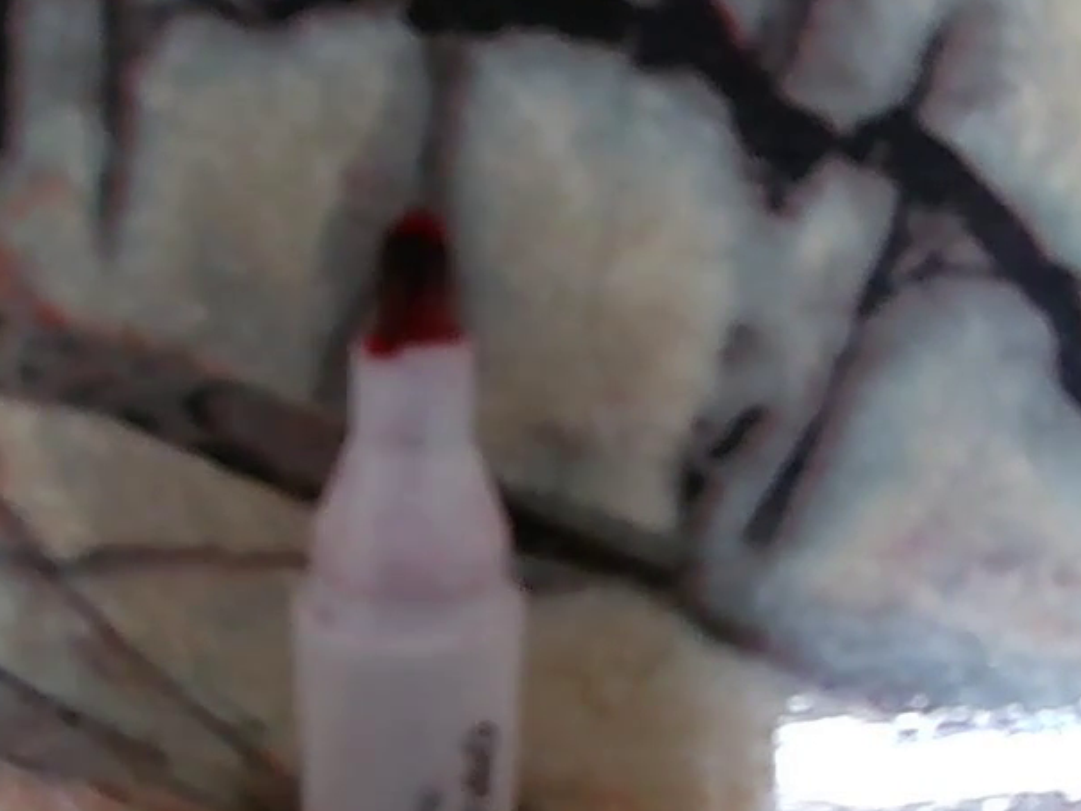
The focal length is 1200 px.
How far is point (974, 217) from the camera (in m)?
0.08
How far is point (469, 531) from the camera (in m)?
0.07
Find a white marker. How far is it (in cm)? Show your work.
Location: (411, 608)
Edges: (296, 664), (519, 675)
Apparent size = sqrt((519 - 296)^2 + (675 - 664)^2) = 223 px
True size ≈ 1.5 cm
Distance = focal length * true size / apparent size = 1200 * 1.5 / 223 = 8.1 cm
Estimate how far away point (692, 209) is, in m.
0.08
